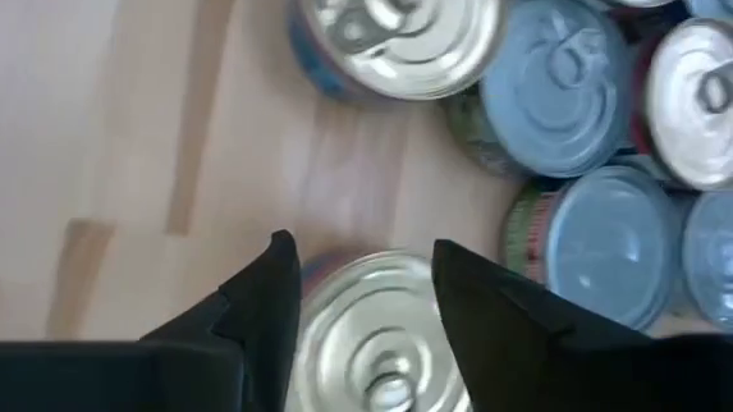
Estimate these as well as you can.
Is the arm lined up on the blue-sided neighbour at (407, 9), give or take 1 in? Answer yes or no.
=> No.
Before grasping, in my camera's picture, do I need to go up or down to point straight at the outlying tin at (378, 337)? Reply in plain English.
=> Down, in the camera frame.
